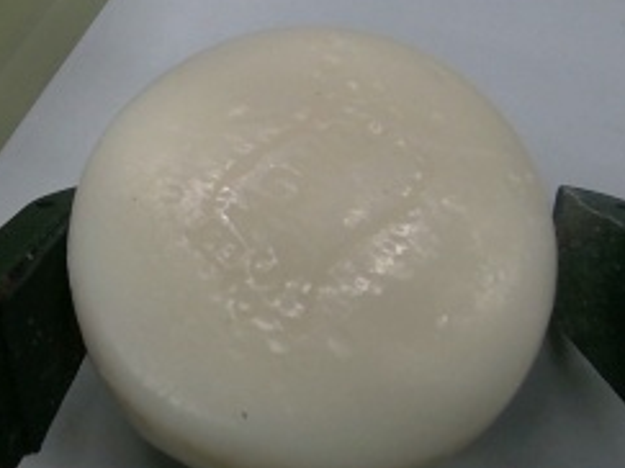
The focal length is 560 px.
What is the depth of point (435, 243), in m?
0.068
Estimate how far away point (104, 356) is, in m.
0.065
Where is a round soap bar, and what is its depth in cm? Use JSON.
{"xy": [312, 255], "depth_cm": 6.7}
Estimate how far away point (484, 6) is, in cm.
13.5
